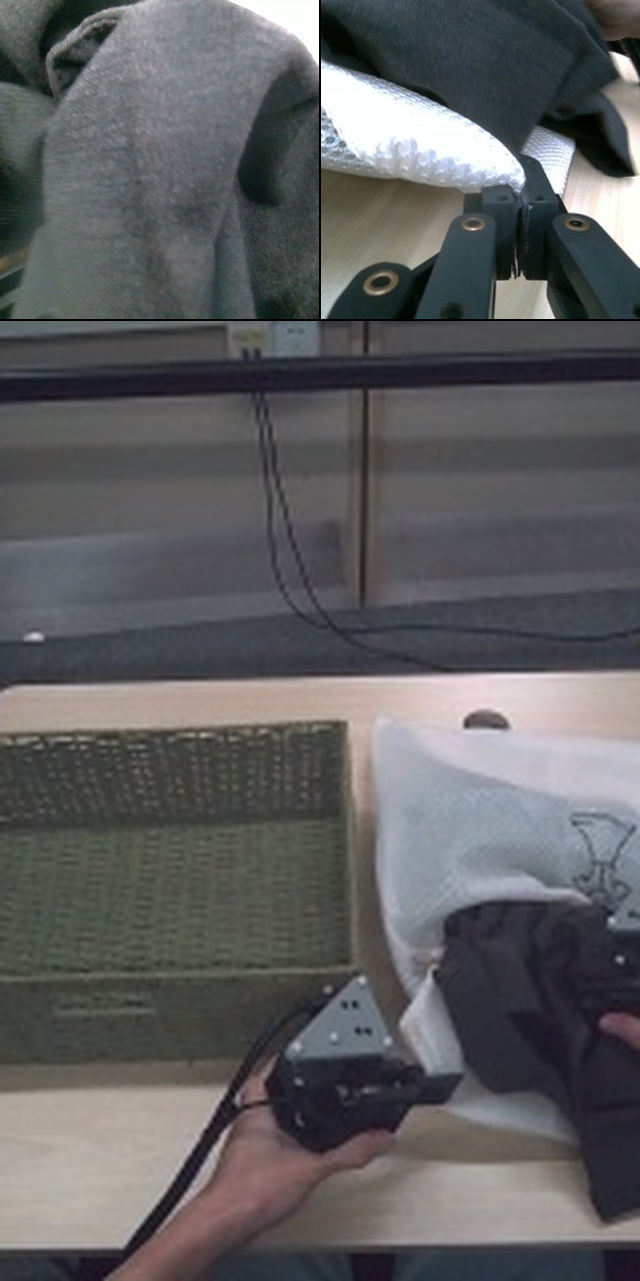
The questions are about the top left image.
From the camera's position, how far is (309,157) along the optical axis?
0.244 feet

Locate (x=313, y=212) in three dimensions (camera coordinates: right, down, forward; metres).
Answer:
(0.040, 0.014, 0.073)

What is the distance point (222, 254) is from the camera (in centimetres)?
6.8

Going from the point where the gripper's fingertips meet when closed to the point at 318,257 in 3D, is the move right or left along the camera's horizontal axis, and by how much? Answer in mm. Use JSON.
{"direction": "right", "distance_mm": 22}

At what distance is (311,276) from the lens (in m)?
0.069

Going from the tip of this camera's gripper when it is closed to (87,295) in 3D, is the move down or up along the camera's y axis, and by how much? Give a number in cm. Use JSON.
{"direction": "down", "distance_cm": 2.1}

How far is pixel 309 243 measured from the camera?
0.235ft

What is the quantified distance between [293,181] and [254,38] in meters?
0.039

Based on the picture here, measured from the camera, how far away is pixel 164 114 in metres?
0.063

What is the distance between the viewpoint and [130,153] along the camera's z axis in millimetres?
61

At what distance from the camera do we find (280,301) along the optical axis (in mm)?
73

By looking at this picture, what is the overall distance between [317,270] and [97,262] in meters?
0.053

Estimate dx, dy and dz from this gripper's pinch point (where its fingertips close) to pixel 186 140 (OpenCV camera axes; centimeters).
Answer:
(-1.2, -1.1, -4.8)

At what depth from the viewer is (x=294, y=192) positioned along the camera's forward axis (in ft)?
0.251

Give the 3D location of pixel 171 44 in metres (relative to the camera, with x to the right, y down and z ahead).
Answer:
(0.003, -0.026, 0.065)

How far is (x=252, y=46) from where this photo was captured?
65mm

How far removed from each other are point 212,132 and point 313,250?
41 millimetres

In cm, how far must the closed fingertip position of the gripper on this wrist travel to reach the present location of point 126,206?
5.6

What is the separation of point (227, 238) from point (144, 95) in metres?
0.039

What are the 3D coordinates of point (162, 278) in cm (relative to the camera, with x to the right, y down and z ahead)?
(0.1, 2.4, 5.8)

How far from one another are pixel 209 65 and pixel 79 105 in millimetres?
31
